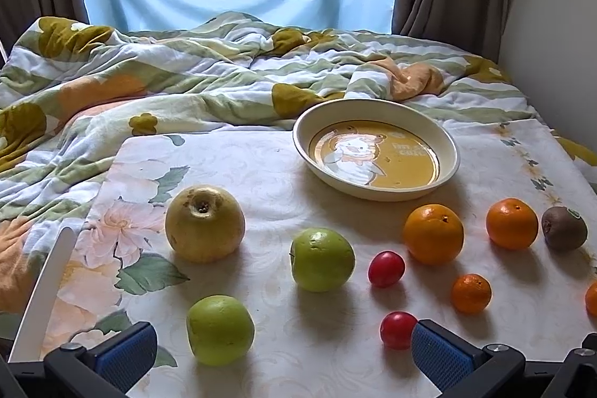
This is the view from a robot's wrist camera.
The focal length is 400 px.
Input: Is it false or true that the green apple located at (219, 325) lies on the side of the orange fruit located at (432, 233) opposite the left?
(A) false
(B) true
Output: A
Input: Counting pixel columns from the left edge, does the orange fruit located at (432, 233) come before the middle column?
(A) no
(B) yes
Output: A
